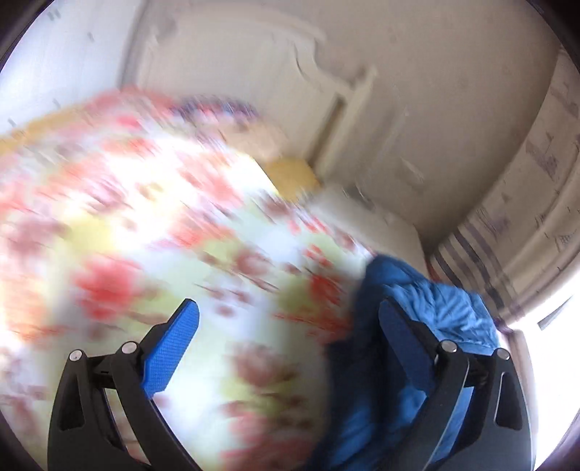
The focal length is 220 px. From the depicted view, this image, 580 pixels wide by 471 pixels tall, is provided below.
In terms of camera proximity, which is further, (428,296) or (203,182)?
(203,182)

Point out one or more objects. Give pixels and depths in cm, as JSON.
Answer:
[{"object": "headboard", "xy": [253, 73], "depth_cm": 86.9}, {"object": "bed", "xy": [108, 217], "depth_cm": 18.3}]

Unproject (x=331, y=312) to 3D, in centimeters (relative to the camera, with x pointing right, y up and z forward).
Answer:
(4.9, -8.6, 24.7)

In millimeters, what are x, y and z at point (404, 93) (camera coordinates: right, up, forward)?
(504, 633, 730)

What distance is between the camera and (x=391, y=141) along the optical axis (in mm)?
865

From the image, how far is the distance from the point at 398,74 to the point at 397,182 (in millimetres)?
520

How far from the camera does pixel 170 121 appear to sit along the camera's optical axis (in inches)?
13.16

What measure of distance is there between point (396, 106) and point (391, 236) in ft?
1.90

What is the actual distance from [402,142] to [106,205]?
1051 millimetres

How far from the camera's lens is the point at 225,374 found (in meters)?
0.15

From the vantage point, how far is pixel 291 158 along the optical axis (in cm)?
98.2

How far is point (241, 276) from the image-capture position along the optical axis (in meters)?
0.24

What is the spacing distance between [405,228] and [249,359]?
97.3cm

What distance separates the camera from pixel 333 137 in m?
0.92

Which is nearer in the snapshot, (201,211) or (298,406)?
(298,406)

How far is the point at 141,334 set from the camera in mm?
146

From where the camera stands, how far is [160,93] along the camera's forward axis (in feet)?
3.48

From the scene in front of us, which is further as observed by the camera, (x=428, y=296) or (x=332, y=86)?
(x=332, y=86)
